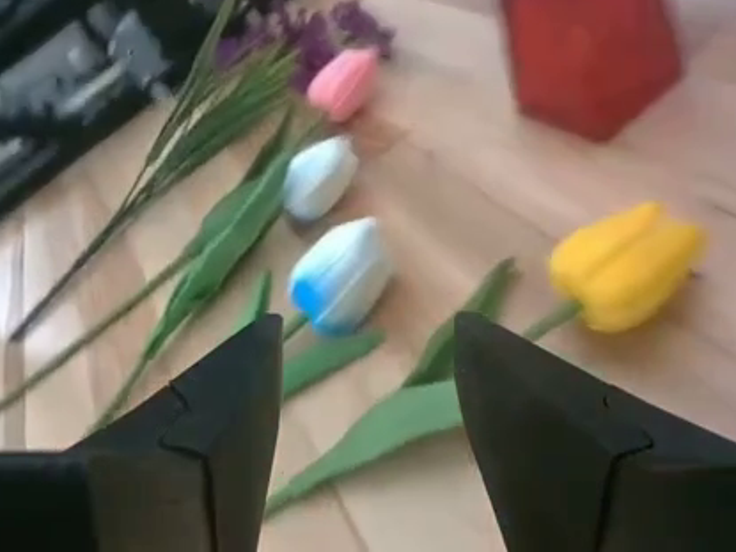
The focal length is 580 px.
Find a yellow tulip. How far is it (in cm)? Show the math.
Position in the image: (621, 261)
Edges: (596, 224), (636, 324)
Size in the image = sqrt((636 - 596)^2 + (324 - 224)^2) = 108 px
Actual size ≈ 3.3 cm
Depth = focal length * actual size / size in the image = 580 * 3.3 / 108 = 17.7 cm
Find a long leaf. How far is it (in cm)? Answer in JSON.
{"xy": [415, 412], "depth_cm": 18.6}
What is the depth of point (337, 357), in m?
0.230
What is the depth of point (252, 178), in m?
0.348
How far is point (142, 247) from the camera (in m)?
0.368
